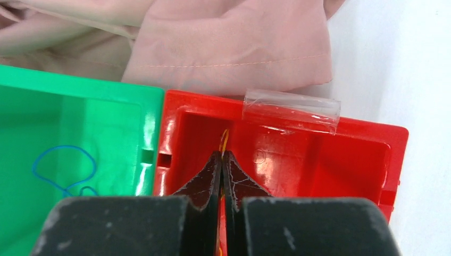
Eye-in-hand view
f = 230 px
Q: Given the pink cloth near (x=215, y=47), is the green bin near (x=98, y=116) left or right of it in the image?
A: Left
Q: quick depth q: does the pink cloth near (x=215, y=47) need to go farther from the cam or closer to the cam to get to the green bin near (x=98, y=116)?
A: Farther
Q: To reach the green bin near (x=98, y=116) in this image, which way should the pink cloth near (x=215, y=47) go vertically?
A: Down
